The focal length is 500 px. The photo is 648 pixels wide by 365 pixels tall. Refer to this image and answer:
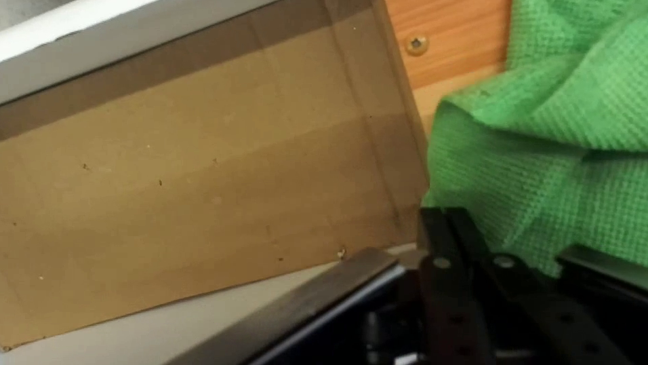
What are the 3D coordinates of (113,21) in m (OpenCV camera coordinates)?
(-0.085, -0.065, 0.211)

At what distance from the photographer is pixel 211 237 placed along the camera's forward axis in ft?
1.02

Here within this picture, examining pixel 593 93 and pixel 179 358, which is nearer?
pixel 179 358

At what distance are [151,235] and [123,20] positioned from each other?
0.15m

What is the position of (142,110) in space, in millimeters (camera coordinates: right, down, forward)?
(-103, -41, 295)

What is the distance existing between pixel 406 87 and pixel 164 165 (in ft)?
0.49

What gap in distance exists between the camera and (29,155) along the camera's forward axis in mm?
318

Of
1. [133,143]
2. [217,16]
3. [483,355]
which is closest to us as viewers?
[483,355]

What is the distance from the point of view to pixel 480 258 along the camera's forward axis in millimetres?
127

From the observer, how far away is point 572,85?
0.445ft

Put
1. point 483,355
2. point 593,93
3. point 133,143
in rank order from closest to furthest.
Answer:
point 483,355 → point 593,93 → point 133,143

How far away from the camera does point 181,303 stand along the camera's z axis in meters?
0.33

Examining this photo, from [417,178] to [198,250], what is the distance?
143 mm

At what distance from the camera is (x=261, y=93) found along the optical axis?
0.28 meters

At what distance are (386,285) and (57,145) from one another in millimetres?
265

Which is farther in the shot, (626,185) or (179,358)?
(626,185)

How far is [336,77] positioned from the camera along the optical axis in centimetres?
26.9

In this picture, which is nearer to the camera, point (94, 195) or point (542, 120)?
point (542, 120)

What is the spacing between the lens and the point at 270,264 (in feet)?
1.01

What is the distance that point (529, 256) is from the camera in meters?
0.15

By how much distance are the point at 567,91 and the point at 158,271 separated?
0.27 m

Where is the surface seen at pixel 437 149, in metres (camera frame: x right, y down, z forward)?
(0.039, -0.011, 0.166)

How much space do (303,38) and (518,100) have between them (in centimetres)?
14.7
